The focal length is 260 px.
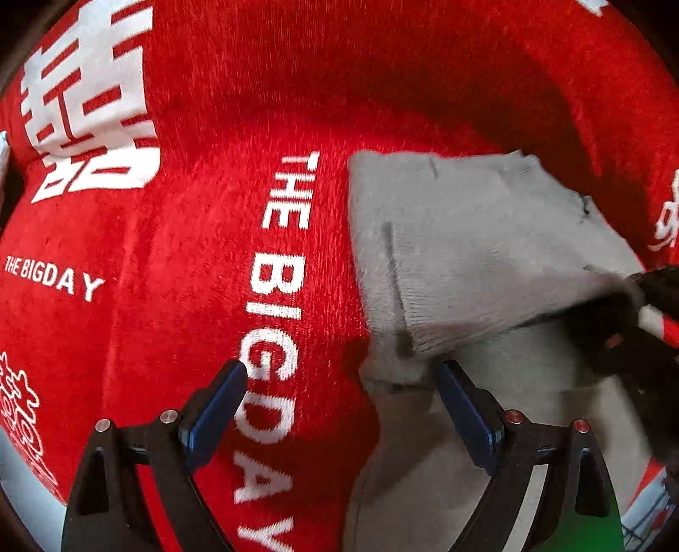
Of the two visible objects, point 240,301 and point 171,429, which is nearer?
point 171,429

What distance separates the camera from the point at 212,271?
0.183m

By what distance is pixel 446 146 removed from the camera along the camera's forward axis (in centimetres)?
22.1

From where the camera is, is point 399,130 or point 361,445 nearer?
point 361,445

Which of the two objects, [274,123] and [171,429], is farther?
[274,123]

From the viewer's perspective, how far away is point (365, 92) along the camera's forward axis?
182 mm

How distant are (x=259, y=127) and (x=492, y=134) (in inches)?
9.17

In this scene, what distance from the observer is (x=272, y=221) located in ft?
0.644

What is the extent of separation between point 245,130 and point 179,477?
0.282 m

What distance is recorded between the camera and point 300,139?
0.223 m

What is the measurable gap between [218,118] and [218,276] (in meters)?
0.171

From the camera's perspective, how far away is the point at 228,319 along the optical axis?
173 mm

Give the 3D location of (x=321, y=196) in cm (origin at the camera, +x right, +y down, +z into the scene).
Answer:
(-1.6, -7.3, 20.4)

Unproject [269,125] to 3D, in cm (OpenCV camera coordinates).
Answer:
(-7.1, -16.3, 22.1)

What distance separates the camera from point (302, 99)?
7.63 inches

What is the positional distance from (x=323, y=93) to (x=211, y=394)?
0.238 meters

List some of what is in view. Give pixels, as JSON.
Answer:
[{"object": "red blanket", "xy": [170, 276]}]

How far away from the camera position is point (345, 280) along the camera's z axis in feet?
0.603
